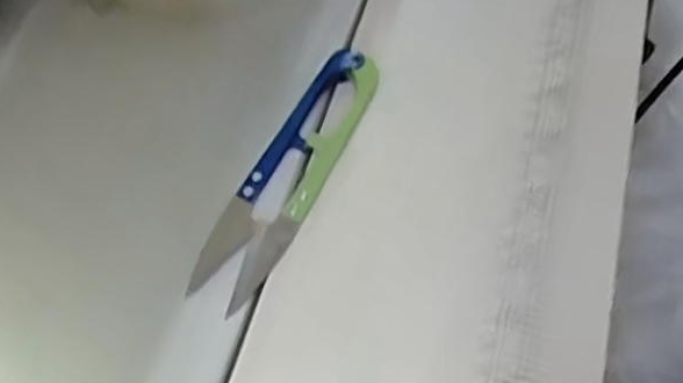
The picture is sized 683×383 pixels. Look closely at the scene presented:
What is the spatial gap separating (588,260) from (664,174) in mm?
274

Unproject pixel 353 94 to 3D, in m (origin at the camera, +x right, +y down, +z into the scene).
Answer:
(0.005, -0.040, 0.323)

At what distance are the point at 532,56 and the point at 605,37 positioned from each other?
36 millimetres

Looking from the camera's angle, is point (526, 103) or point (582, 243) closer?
point (582, 243)

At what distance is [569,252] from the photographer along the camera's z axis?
287mm

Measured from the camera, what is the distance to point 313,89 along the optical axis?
1.056 feet

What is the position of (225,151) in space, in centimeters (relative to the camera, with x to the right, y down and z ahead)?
(-4.9, -1.7, 33.4)

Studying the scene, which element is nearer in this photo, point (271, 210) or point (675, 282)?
point (271, 210)

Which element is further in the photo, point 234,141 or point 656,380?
point 656,380

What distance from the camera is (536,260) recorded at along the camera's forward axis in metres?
0.287

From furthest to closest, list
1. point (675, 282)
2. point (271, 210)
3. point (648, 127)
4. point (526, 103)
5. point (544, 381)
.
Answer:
1. point (648, 127)
2. point (675, 282)
3. point (526, 103)
4. point (271, 210)
5. point (544, 381)

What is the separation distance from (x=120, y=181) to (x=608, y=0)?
23.3cm

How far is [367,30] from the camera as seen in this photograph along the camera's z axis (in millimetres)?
417

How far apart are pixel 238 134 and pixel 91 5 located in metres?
0.089

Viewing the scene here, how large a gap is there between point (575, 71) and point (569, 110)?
0.077 ft

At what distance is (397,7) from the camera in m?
0.411

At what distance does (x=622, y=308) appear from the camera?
0.488 m

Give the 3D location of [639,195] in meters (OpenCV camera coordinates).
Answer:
(0.199, 0.003, 0.525)

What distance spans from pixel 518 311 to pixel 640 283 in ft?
0.785

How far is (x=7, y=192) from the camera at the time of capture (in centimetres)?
30.9

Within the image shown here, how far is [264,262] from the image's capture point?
28.6 cm

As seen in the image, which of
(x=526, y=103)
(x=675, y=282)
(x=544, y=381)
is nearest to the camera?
(x=544, y=381)

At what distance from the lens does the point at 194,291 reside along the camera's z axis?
27.8 cm
